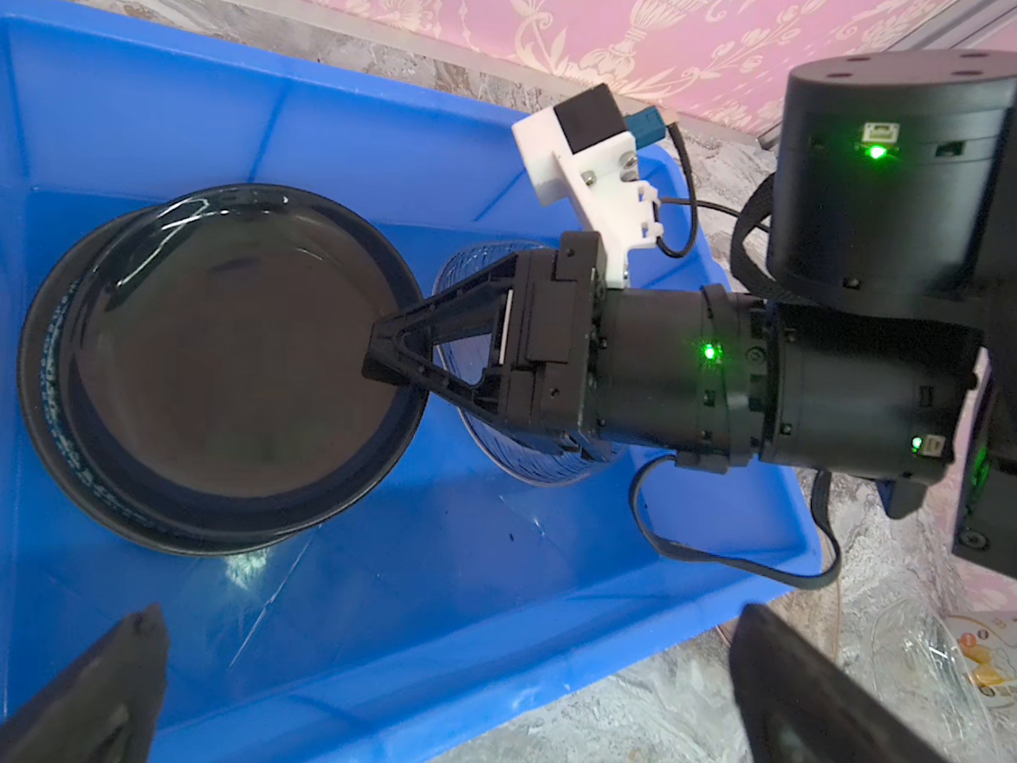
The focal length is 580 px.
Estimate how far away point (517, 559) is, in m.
0.315
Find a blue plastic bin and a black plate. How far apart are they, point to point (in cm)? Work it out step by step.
Blue plastic bin: at (475, 593), depth ~ 29.5 cm
Black plate: at (215, 428), depth ~ 23.6 cm
Gap across the image ~ 14.0 cm
Depth gap = 29.5 - 23.6 = 5.9 cm
Distance = sqrt(gap across the image**2 + depth gap**2) = sqrt(14.0**2 + 5.9**2) = 15.2 cm
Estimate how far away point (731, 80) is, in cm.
62.8
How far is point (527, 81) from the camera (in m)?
0.503
